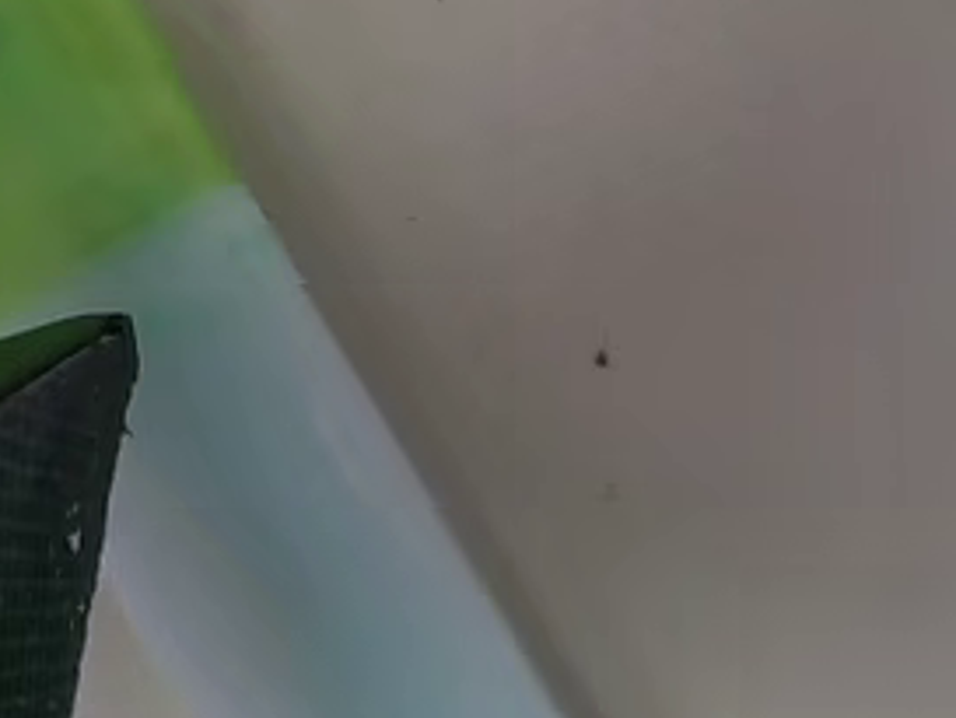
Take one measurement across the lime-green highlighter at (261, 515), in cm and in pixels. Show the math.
True span ≈ 2.4 cm
Opposite edges: (124, 598), (392, 438)
Span in pixels = √((392 - 124)² + (598 - 438)²) = 312 px
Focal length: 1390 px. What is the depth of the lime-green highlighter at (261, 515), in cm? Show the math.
Depth = focal length · true span / span in pixels = 1390 · 2.4 / 312 = 10.7 cm
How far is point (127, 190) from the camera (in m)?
0.110
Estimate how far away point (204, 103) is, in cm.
12.3
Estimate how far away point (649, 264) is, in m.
0.125
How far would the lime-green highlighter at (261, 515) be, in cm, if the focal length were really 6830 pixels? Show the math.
Depth = focal length · true span / span in pixels = 6830 · 2.4 / 312 = 52.5 cm
